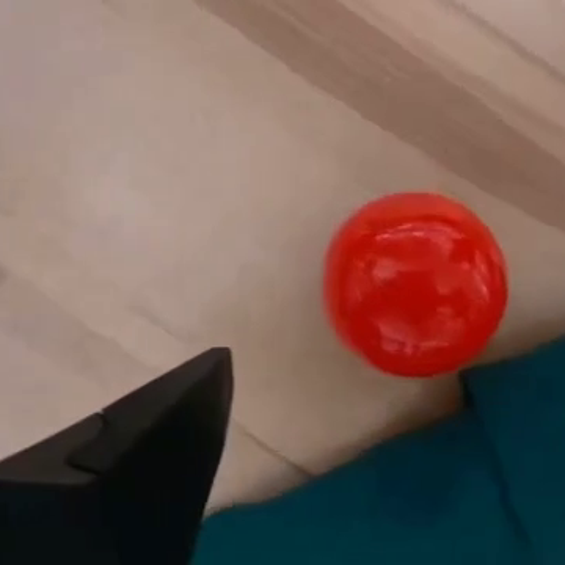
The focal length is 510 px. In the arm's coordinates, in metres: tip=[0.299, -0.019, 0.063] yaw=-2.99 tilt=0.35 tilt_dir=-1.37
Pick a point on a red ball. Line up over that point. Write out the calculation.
Red ball: pixel (415, 259)
Spot straight below the gripper: (397, 351)
Offset right in the image ≈ 0.004 m
Offset up in the image ≈ 0.026 m
Image right, in the arm's axes = (cos(yaw), sin(yaw)) = (cos(-2.99), sin(-2.99)) = (-0.989, -0.151)
Image up, in the arm's axes = (-sin(yaw), cos(yaw)) = (0.151, -0.989)
Move = offset right × image right + offset up × image up = 0.004 × (-0.989, -0.151) + 0.026 × (0.151, -0.989) = (0.000, -0.026) m
Target = tip + move = (0.299, -0.019) + (0.000, -0.026) = (0.299, -0.045) m
Length of the move = √(0.000² + (-0.026)²) = 0.026 m
Lined up already (within 0.02 m)? 0.026 ≥ 0.02, so no
